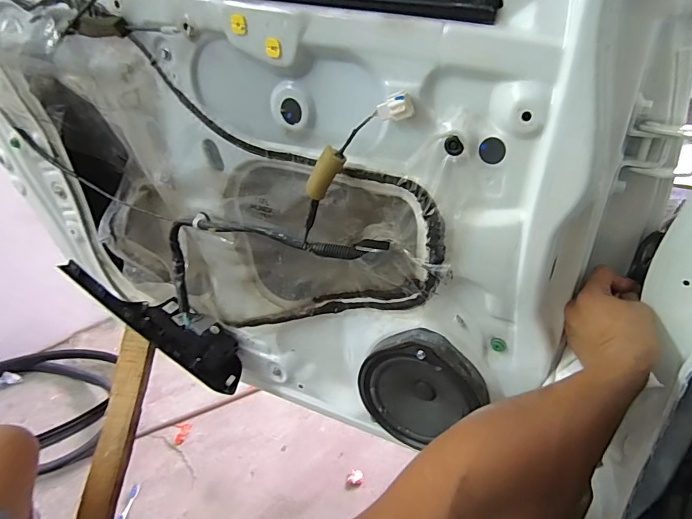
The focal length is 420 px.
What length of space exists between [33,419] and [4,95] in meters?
1.045

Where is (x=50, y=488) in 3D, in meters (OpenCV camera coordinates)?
(-0.702, 0.551, 1.085)

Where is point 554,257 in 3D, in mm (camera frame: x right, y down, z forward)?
(205, -2, 389)

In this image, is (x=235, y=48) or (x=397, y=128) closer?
(x=397, y=128)

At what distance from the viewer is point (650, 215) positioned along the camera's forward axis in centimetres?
42.0

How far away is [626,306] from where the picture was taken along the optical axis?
386mm

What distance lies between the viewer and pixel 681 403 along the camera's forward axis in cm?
37.3

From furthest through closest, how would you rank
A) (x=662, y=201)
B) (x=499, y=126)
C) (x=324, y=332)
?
(x=324, y=332) → (x=662, y=201) → (x=499, y=126)

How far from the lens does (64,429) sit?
1.239m

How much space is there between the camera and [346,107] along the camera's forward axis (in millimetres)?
447

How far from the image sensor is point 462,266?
42.8cm

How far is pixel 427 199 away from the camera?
1.355ft

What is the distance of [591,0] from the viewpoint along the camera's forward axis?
0.289 m

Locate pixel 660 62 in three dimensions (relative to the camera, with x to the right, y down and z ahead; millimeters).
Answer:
(268, -168, 329)

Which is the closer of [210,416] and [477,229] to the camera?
[477,229]

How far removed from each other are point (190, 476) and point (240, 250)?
0.737 m

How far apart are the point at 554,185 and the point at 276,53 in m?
0.307

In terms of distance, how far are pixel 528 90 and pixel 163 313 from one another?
600 mm

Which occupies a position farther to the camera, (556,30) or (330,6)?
(330,6)

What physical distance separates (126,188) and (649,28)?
0.804 m

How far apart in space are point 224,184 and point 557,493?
1.687ft

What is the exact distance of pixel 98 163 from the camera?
776 millimetres

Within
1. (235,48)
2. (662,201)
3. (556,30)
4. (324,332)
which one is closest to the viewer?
(556,30)
